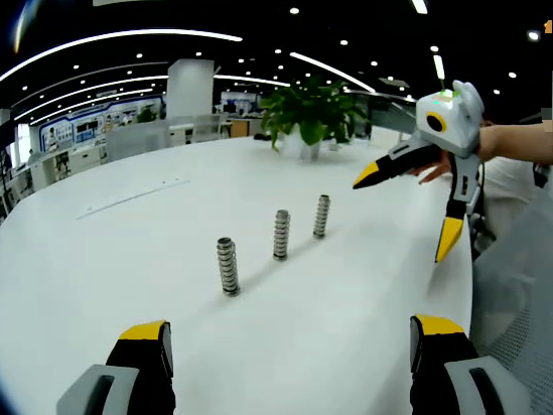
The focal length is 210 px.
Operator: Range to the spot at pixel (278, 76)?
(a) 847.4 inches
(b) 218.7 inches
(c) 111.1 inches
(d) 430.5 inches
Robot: b
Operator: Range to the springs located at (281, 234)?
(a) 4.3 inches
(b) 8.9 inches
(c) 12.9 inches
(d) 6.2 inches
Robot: b
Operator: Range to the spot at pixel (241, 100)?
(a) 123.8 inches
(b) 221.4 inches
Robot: b
